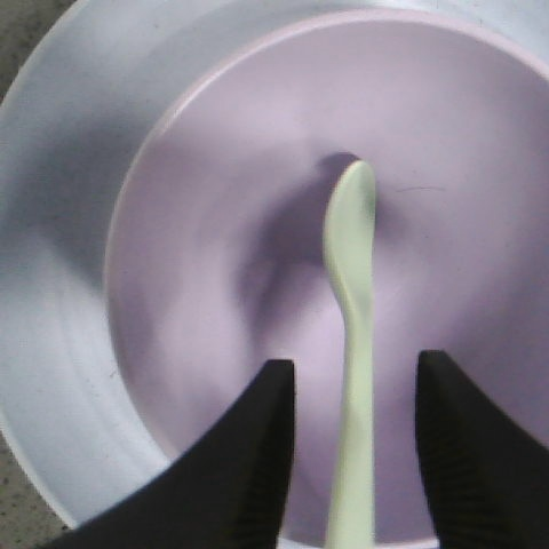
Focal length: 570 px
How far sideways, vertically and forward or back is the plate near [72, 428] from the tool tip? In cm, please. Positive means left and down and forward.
9, 5, 5
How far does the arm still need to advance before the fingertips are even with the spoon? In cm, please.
6
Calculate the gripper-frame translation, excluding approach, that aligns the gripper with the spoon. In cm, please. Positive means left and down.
0, -2
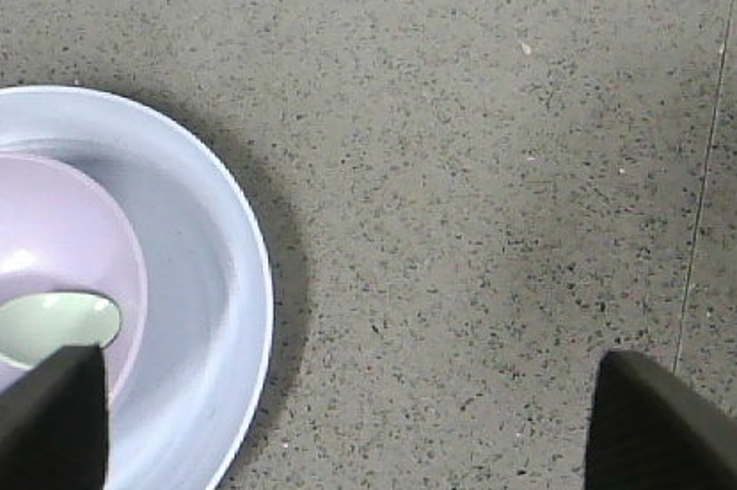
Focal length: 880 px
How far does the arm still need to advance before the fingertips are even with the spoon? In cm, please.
22
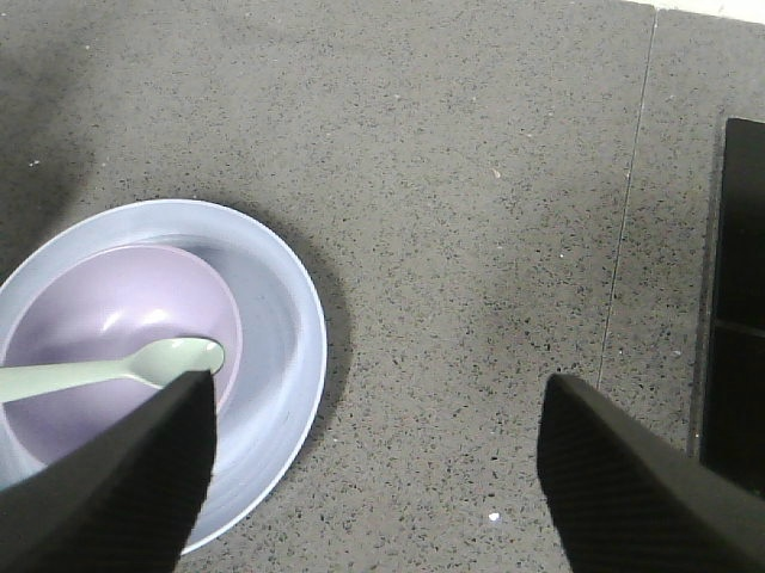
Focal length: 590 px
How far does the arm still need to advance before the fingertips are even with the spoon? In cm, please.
22
